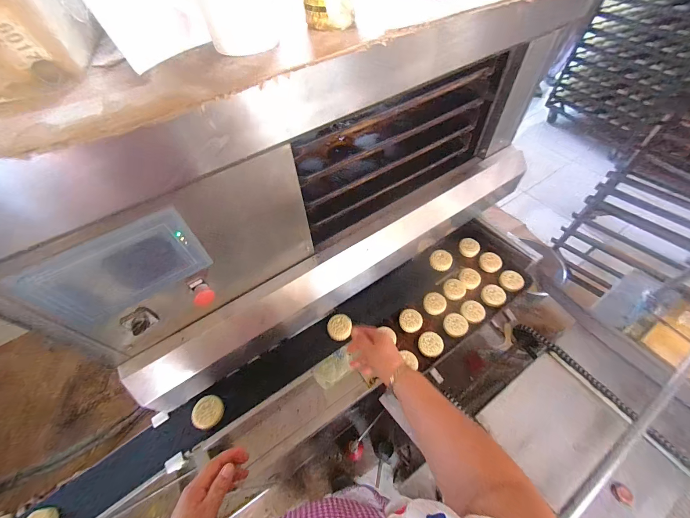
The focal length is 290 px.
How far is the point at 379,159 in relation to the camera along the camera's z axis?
83.0cm

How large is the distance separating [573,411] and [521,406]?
12.8 centimetres

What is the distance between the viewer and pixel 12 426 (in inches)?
56.87

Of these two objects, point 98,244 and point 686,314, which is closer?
point 98,244

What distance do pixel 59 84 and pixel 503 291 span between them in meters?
1.102

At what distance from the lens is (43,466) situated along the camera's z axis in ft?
3.850

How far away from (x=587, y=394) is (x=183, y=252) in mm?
1081

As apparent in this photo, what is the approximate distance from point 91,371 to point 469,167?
6.495 feet

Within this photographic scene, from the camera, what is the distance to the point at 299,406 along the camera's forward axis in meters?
0.818

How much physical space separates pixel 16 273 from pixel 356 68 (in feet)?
1.820

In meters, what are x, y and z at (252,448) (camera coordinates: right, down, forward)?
(-0.248, 0.508, 0.777)

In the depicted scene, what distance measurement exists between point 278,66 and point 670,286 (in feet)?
4.200

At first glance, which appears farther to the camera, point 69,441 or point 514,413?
point 69,441

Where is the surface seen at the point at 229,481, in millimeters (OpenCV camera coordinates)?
(-166, 320, 416)

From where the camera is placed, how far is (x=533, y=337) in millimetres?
899

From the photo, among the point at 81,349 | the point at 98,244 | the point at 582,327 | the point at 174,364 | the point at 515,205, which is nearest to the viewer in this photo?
the point at 98,244

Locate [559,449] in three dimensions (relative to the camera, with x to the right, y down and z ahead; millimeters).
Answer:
(624, 554, 841)

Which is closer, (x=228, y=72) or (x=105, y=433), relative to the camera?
(x=228, y=72)

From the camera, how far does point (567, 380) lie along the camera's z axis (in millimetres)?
840

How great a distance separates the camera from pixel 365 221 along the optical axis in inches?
32.12

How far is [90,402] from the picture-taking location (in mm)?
1434

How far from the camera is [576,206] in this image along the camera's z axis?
1.997 metres

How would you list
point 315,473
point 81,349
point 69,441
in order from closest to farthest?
point 315,473, point 69,441, point 81,349
